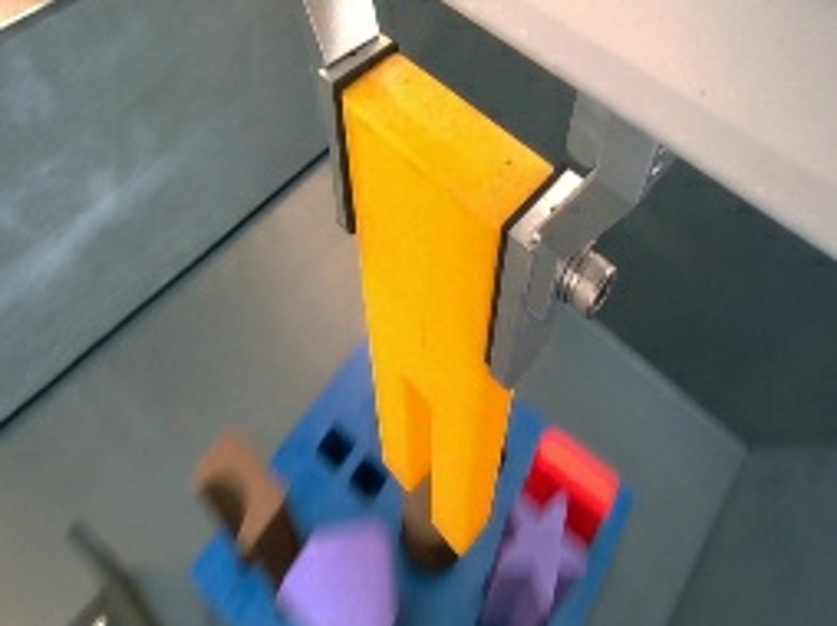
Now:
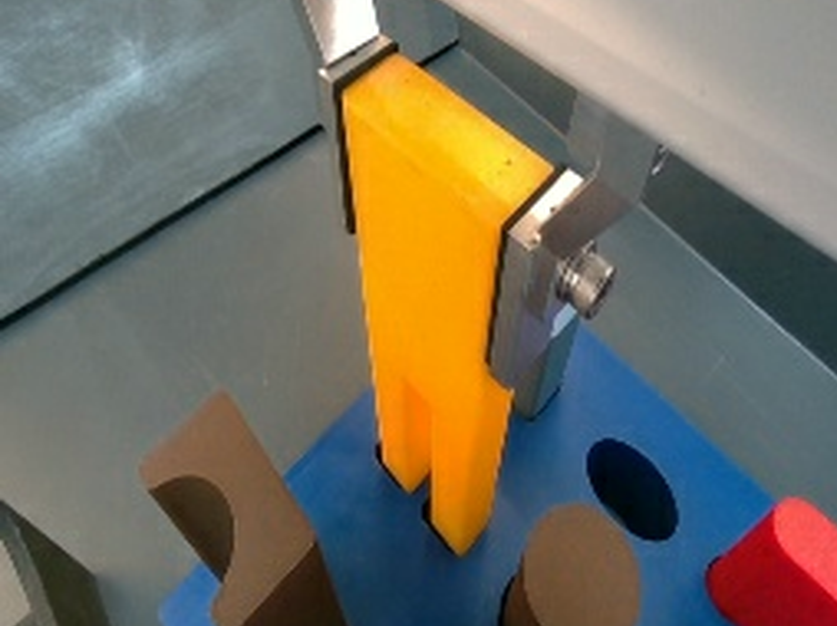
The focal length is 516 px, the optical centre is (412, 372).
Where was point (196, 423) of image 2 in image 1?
[221, 443]
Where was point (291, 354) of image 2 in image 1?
[252, 391]
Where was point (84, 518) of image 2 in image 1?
[115, 534]
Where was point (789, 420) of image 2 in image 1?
[592, 379]
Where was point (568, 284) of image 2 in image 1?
on the gripper
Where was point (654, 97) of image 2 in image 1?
on the gripper
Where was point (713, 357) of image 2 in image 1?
[544, 345]
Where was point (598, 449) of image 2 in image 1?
hidden
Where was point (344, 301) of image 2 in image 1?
[287, 346]
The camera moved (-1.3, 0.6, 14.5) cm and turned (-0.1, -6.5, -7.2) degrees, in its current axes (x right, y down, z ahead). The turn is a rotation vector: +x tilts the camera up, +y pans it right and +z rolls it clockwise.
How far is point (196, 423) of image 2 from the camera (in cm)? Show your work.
Same point in image 1: (221, 443)
Lens distortion: small, but non-square pixels can throw off triangulation
Depth ≈ 14.6 cm
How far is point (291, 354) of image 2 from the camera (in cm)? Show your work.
Same point in image 1: (252, 391)
Lens distortion: small
Corrected for the turn = (252, 391) rotated by (0.1, 6.5, 7.2) degrees = (313, 374)
Parallax in x = 313 - 291 = 22 px
Pixels from centre = 313 - 412 = -99 px
Depth = (focal length · move right - pixels from centre · move ahead) / parallax = (516 · (-1.3) - (-99) · 14.5) / 22 = (-670.8 - (-1435.5)) / 22 = 764.7 / 22 = 34.8 cm
